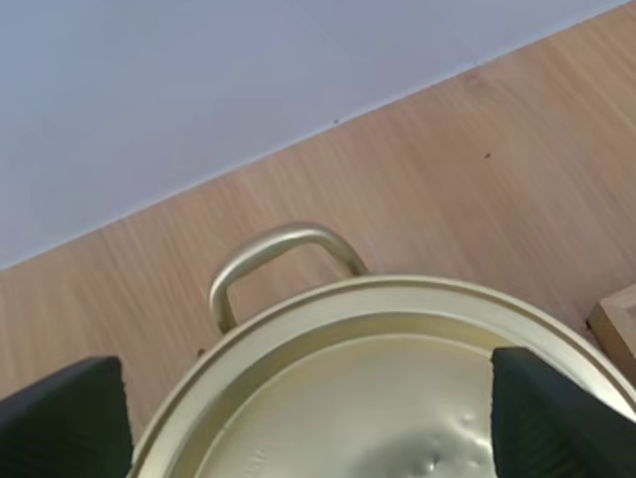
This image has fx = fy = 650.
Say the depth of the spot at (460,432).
Its depth is about 19.3cm.
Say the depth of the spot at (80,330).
Its depth is about 31.9cm.
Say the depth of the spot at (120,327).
Its depth is about 31.5cm.
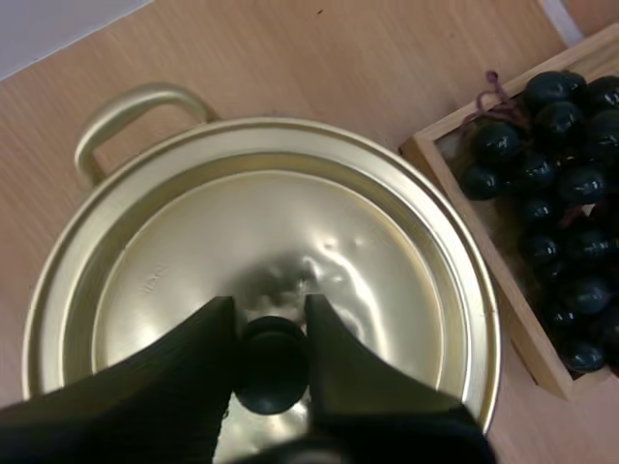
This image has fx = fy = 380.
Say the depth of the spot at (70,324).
Its depth is about 13.2cm.
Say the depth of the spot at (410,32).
Its depth is about 22.8cm.
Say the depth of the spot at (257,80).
Its depth is about 22.3cm.
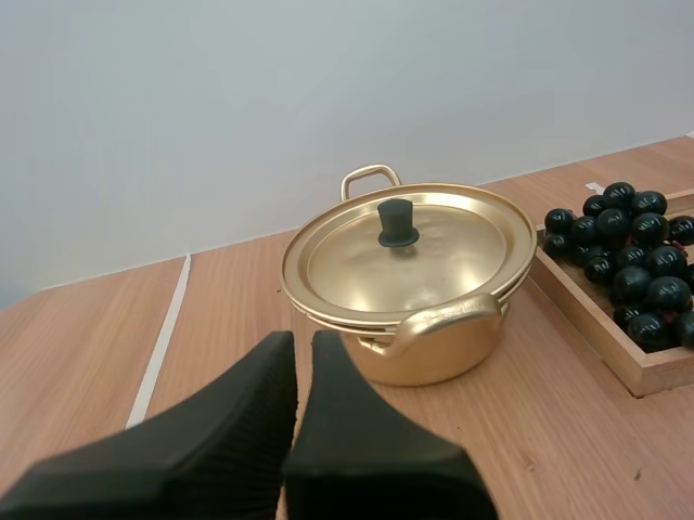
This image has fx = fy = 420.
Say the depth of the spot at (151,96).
Its depth is about 40.3cm.
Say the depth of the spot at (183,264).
Its depth is about 48.0cm.
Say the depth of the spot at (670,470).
Its depth is about 20.5cm.
